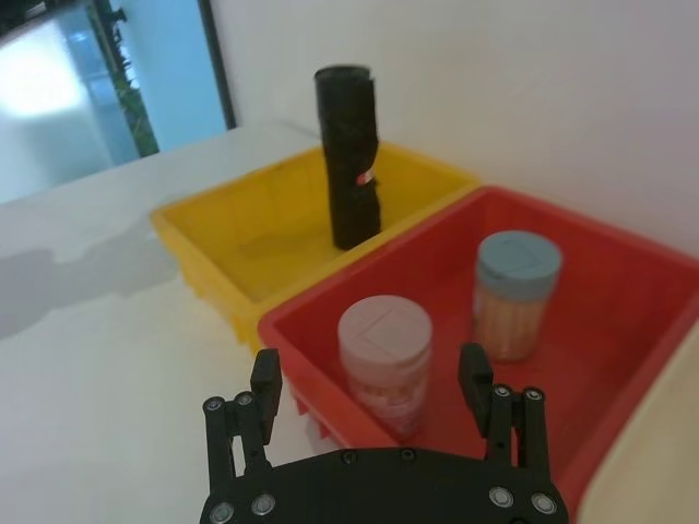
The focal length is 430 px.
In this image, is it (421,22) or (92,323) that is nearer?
(92,323)

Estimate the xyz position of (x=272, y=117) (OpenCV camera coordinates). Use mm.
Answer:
(-135, -251, 750)

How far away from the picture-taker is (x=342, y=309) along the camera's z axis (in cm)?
29.6

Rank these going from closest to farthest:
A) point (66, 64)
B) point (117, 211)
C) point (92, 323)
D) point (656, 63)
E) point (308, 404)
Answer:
point (308, 404), point (656, 63), point (92, 323), point (117, 211), point (66, 64)

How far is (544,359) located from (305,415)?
6.79 inches

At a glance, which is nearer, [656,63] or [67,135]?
[656,63]

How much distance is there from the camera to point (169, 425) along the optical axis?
288mm

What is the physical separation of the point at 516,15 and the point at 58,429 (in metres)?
0.467

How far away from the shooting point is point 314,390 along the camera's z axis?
0.723 feet

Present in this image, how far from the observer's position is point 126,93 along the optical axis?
84.73 inches

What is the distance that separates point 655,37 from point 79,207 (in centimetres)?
61.1

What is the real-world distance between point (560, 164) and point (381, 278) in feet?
0.664

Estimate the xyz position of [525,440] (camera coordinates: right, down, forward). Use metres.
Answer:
(0.053, 0.054, 0.129)

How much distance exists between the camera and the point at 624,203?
351mm

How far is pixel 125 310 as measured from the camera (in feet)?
1.255

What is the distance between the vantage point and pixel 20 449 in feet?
0.926

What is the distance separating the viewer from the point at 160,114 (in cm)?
133.7

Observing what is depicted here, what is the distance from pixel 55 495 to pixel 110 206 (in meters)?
0.372

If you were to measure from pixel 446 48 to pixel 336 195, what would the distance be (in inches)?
7.31

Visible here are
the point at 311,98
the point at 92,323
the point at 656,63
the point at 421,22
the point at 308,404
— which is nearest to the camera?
the point at 308,404

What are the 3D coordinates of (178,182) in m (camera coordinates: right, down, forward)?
(-0.231, -0.105, 0.579)

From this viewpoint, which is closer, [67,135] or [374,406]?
[374,406]

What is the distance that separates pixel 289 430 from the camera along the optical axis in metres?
0.278
